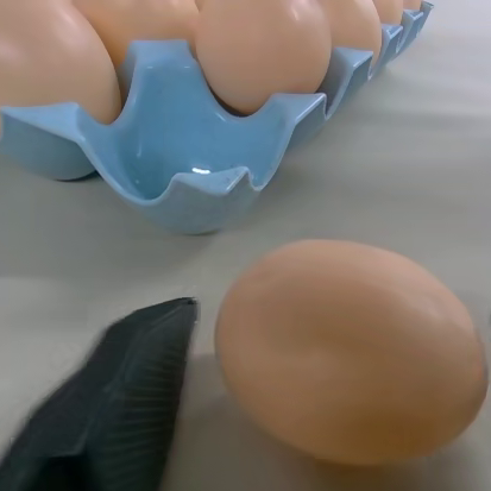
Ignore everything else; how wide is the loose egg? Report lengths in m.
About 0.051 m
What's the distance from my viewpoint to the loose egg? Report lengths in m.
About 0.080 m
